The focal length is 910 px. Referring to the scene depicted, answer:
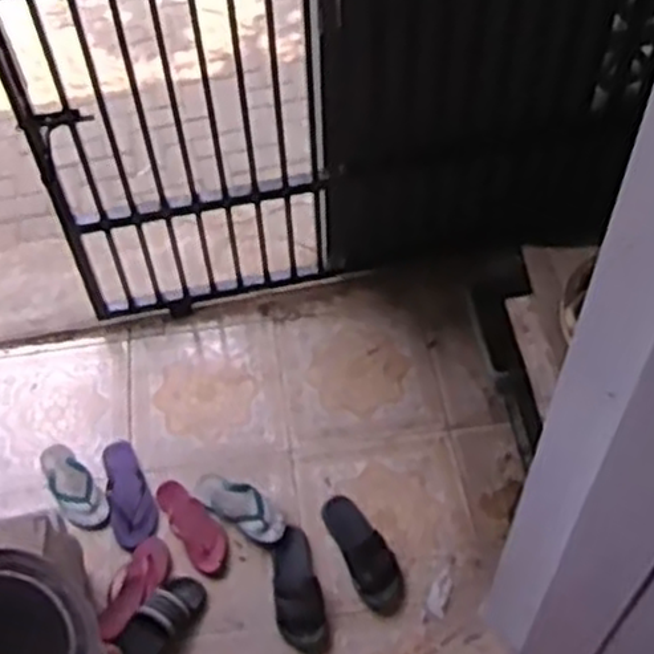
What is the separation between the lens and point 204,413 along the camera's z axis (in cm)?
238.8

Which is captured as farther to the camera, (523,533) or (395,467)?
(395,467)

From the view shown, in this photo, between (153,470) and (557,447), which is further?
(153,470)

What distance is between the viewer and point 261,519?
85.11 inches

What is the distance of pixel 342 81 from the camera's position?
2.133 meters

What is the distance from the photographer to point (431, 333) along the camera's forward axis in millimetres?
2497

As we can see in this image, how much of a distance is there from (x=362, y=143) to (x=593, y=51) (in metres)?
0.588

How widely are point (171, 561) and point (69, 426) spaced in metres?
0.481

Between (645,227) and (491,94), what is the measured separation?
136.9cm

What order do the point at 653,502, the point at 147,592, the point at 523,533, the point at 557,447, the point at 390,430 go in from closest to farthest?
the point at 653,502 → the point at 557,447 → the point at 523,533 → the point at 147,592 → the point at 390,430

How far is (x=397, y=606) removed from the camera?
6.845 ft

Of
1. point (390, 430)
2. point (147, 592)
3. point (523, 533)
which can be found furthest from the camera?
point (390, 430)

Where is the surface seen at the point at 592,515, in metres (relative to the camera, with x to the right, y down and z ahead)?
(0.351, 0.245, 1.257)

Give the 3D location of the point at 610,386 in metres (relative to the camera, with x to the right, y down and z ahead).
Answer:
(0.343, 0.068, 1.130)

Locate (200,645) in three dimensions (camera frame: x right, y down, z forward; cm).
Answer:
(-28.1, 69.6, 208.1)

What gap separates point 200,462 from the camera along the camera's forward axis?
7.544 feet

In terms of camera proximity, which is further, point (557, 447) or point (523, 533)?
point (523, 533)

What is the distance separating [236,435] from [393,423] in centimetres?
39.8

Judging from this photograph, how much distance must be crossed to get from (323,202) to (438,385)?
0.558 metres

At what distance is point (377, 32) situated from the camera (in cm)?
205.1

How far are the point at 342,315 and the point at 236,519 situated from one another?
64.8 centimetres

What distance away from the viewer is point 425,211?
241.3 cm

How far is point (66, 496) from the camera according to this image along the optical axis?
7.205 ft
